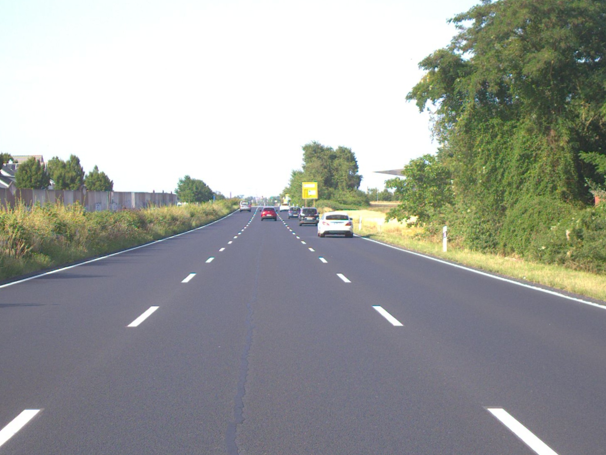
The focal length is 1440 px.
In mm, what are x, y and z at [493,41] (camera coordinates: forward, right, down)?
(57398, 7598, -7367)

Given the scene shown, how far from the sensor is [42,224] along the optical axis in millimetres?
40391

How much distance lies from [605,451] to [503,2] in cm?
4347

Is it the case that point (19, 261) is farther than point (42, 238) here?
No

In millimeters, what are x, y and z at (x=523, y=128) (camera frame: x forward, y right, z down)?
(54713, 8374, -3721)

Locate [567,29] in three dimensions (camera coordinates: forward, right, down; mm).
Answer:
(49611, 9111, -6779)

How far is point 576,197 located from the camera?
5406 centimetres

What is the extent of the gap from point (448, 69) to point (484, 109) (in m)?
2.05

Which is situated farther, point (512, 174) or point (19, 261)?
point (512, 174)

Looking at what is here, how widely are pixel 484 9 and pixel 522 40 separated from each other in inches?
107

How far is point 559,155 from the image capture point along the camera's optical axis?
177 ft

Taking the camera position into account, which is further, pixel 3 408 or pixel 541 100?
pixel 541 100

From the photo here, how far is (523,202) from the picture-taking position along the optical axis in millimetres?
54661

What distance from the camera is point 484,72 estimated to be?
53.8 metres

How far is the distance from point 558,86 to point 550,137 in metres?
1.94

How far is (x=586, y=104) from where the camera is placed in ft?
177

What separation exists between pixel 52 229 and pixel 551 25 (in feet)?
71.5

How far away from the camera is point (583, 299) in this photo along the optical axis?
2538 centimetres

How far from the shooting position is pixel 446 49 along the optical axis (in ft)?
177

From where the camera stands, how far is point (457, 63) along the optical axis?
53372 millimetres

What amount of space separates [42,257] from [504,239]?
23.4 m

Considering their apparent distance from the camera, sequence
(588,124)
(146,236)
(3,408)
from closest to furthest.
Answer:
(3,408) → (588,124) → (146,236)

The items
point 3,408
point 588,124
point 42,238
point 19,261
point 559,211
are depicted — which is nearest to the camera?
point 3,408
